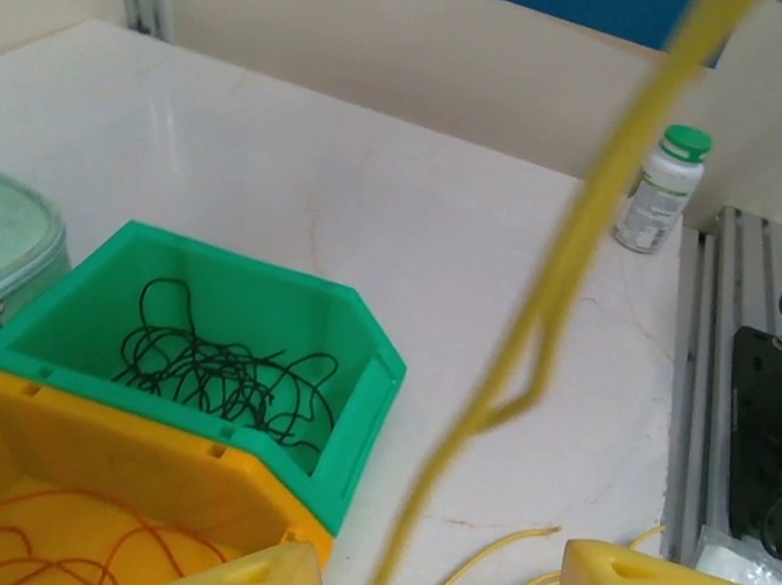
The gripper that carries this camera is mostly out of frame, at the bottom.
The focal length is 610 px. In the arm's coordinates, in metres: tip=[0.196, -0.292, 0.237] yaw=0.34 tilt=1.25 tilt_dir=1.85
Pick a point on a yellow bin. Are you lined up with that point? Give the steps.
Yellow bin: pixel (136, 456)
Going straight down, the gripper lands: below the image
Offset right in the image ≈ -0.109 m
Offset up in the image ≈ 0.115 m
Image right, in the arm's axes = (cos(yaw), sin(yaw)) = (cos(0.34), sin(0.34)) = (0.943, 0.333)
Image up, in the arm's axes = (-sin(yaw), cos(yaw)) = (-0.333, 0.943)
Move = offset right * image right + offset up * image up = -0.109 * (0.943, 0.333) + 0.115 * (-0.333, 0.943) = (-0.141, 0.072) m
Target = tip + move = (0.196, -0.292) + (-0.141, 0.072) = (0.055, -0.220) m
Length of the move = sqrt((-0.141)^2 + 0.072^2) = 0.158 m
Lined up (within 0.02 m)? 0.158 >= 0.02, so no
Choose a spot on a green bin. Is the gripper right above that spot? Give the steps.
Green bin: pixel (360, 425)
Going straight down, the gripper lands: below the image
Offset right in the image ≈ -0.012 m
Offset up in the image ≈ 0.164 m
Image right, in the arm's axes = (cos(yaw), sin(yaw)) = (cos(0.34), sin(0.34)) = (0.943, 0.333)
Image up, in the arm's axes = (-sin(yaw), cos(yaw)) = (-0.333, 0.943)
Move = offset right * image right + offset up * image up = -0.012 * (0.943, 0.333) + 0.164 * (-0.333, 0.943) = (-0.066, 0.151) m
Target = tip + move = (0.196, -0.292) + (-0.066, 0.151) = (0.130, -0.141) m
Length of the move = sqrt((-0.066)^2 + 0.151^2) = 0.165 m
Lined up (within 0.02 m)? 0.165 >= 0.02, so no
